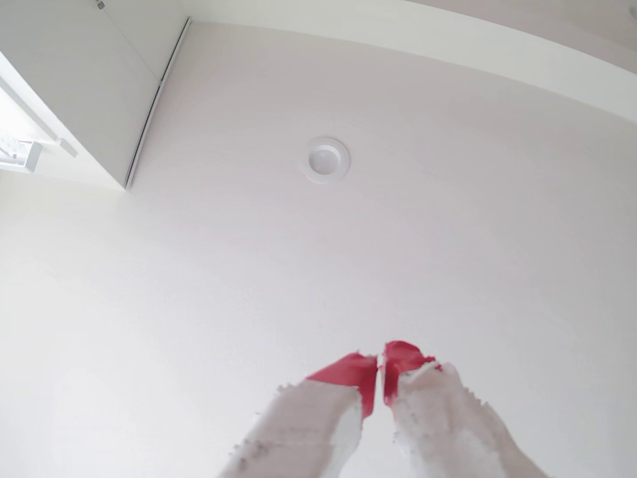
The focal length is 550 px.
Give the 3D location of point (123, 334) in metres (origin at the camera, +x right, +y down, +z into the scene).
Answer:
(-0.316, 0.153, 0.820)

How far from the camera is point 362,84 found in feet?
2.925

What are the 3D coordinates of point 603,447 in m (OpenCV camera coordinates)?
(0.470, 0.345, 0.728)

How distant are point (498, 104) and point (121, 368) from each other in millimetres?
768

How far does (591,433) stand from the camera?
736 millimetres

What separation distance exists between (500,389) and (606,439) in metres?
0.227

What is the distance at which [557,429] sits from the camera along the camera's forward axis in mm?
743

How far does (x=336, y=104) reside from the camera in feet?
2.901

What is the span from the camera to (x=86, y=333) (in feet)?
2.705

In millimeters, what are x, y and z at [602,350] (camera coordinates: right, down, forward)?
(461, 180, 767)

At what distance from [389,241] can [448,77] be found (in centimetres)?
31.4

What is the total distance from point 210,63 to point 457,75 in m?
0.434

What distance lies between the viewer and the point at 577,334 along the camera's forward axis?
776 millimetres

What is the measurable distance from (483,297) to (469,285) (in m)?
0.029

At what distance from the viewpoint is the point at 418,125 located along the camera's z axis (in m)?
0.870

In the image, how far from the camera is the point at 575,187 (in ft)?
2.730

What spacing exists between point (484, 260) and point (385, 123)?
0.273 metres

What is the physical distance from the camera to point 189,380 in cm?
79.8
